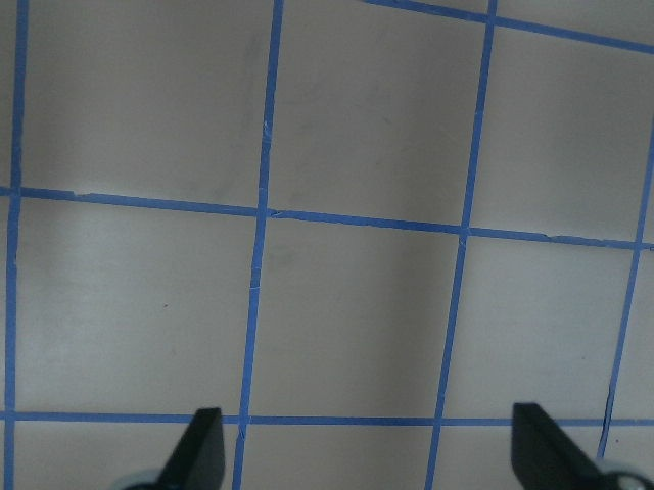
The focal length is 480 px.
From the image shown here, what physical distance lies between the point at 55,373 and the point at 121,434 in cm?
9.7

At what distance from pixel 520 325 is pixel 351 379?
0.717 ft

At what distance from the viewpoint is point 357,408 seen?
0.561 meters

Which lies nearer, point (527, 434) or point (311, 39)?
point (527, 434)

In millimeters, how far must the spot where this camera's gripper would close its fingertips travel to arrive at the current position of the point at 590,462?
70

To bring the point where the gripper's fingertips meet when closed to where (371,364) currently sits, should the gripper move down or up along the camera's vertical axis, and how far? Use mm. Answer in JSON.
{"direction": "down", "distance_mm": 83}

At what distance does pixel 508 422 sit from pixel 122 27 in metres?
0.627

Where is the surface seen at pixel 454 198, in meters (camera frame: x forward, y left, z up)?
(0.547, -0.144, 0.054)

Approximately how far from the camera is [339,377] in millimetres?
552

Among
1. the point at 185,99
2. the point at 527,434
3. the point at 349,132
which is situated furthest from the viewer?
the point at 349,132

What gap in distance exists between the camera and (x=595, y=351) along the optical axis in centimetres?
60.3

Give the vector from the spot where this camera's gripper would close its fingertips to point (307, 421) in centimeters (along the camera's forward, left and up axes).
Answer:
(39.3, 3.7, -14.8)

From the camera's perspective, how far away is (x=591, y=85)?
0.556 m

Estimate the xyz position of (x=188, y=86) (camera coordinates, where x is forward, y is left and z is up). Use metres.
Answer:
(0.485, 0.143, 0.162)

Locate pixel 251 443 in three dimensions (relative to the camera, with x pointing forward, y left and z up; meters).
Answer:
(0.546, 0.089, -0.228)

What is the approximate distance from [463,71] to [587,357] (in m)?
0.388

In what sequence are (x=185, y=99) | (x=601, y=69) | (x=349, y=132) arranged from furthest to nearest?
(x=601, y=69)
(x=349, y=132)
(x=185, y=99)

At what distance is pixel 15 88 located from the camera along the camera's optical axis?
46.0 cm

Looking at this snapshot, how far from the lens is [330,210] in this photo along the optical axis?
0.526m

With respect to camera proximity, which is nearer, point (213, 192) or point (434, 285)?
point (213, 192)

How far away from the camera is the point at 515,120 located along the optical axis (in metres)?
0.547

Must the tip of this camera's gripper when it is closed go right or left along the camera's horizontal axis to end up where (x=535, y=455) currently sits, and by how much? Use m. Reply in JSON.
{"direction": "right", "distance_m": 0.044}

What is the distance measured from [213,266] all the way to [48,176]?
185mm

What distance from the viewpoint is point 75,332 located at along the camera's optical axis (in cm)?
49.9

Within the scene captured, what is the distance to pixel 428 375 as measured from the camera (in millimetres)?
571

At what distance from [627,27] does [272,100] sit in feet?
1.403
